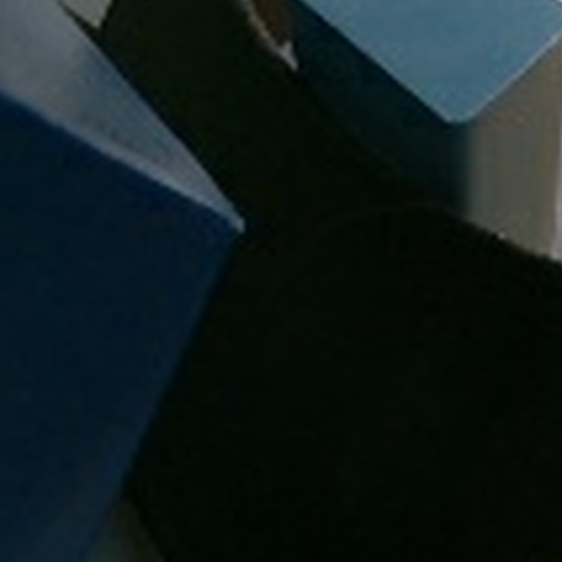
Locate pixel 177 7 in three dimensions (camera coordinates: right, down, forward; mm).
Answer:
(-18, -36, 151)

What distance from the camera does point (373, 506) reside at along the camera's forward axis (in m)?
0.11

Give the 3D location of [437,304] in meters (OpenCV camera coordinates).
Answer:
(0.021, 0.002, 0.109)

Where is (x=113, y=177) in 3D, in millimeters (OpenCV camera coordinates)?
(-10, -5, 55)

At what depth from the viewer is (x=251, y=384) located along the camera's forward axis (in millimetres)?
127

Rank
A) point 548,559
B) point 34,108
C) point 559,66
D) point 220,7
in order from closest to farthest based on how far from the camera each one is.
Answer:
point 34,108
point 548,559
point 559,66
point 220,7

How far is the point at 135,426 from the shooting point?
68 mm

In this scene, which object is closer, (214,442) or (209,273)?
(209,273)

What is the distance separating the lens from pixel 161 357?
66 millimetres

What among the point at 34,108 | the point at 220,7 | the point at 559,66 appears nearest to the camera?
the point at 34,108

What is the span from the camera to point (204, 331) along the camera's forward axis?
135mm

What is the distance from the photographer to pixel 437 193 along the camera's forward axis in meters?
0.12

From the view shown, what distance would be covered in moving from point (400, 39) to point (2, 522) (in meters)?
0.08

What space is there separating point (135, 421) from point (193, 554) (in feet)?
0.21

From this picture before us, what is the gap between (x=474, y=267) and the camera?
4.21 inches

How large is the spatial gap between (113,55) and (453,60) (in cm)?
7.1

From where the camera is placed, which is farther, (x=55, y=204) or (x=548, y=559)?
(x=548, y=559)

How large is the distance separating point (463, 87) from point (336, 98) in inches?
1.04

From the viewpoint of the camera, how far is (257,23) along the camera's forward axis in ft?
0.46

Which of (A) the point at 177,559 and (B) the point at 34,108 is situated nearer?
(B) the point at 34,108

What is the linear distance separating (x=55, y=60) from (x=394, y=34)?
6.7 centimetres

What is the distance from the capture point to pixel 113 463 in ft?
0.22
